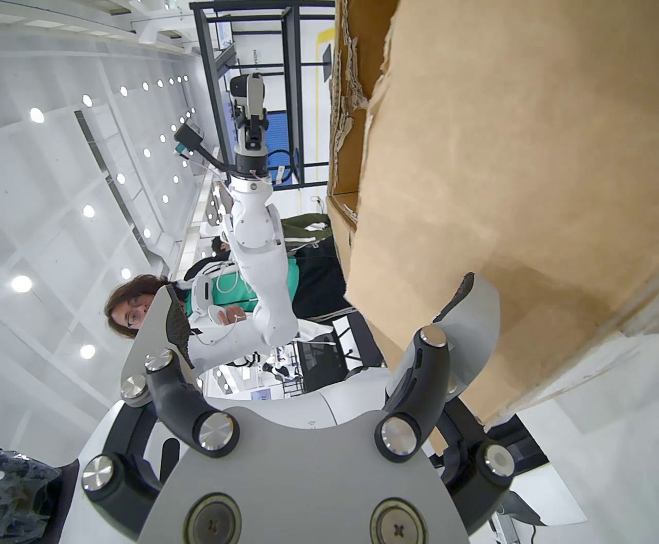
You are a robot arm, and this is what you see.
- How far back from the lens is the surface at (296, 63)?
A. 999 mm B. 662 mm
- A
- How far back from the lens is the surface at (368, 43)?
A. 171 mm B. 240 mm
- B
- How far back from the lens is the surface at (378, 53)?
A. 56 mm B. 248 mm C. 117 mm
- B
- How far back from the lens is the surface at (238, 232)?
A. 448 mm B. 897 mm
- A
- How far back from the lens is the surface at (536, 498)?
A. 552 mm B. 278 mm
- A
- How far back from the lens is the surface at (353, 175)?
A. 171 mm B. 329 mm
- B
